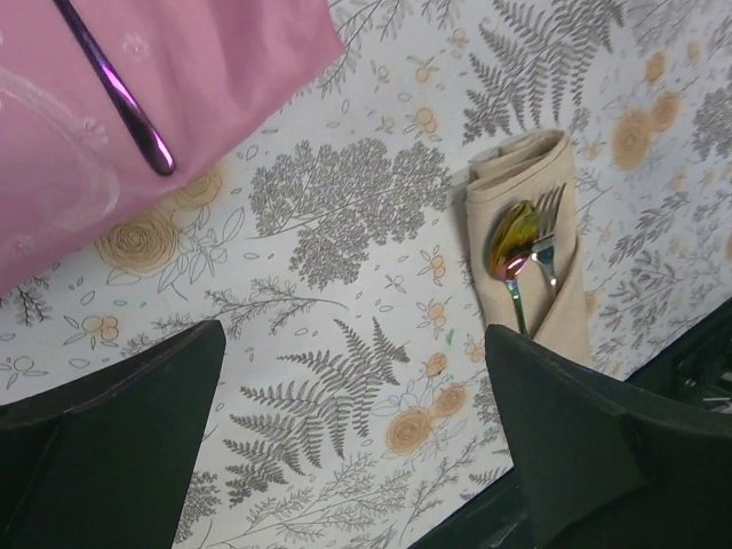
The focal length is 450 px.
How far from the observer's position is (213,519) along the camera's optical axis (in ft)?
0.970

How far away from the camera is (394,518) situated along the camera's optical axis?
0.368m

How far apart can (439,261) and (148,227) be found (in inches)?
7.26

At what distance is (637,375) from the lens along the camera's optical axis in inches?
18.01

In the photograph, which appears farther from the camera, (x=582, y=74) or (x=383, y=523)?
(x=383, y=523)

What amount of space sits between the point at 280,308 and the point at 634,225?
1.036ft

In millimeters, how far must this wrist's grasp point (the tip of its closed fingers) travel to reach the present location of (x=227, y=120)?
133

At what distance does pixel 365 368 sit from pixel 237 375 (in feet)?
0.288

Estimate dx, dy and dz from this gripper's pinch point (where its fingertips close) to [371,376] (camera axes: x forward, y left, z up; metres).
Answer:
(0.166, -0.011, -0.051)

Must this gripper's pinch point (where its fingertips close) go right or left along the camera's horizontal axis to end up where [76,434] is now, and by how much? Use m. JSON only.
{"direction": "left", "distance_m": 0.045}

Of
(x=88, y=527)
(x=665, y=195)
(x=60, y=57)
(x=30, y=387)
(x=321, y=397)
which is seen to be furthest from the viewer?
(x=665, y=195)

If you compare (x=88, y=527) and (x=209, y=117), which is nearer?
(x=88, y=527)

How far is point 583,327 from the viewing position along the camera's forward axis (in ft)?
1.202

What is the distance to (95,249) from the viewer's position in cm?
22.3

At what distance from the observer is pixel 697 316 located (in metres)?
0.473

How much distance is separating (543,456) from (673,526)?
0.039 meters

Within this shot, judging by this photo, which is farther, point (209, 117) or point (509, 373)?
point (209, 117)

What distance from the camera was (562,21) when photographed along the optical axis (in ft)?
0.973

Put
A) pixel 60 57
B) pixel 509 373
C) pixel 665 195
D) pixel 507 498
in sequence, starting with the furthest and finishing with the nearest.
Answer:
pixel 507 498
pixel 665 195
pixel 60 57
pixel 509 373

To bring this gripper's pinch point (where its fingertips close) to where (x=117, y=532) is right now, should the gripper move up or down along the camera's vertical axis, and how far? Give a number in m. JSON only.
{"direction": "down", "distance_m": 0.031}

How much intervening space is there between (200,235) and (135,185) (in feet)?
0.133

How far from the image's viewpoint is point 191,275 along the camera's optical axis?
0.245 metres

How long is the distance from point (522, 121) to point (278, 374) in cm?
23.6

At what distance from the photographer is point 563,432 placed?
0.093m

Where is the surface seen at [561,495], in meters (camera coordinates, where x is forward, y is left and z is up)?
(0.094, -0.043, -0.046)

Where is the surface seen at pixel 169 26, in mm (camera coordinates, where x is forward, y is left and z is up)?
(202, 85, 114)

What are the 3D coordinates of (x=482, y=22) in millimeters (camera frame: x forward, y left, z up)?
(273, -77, 158)
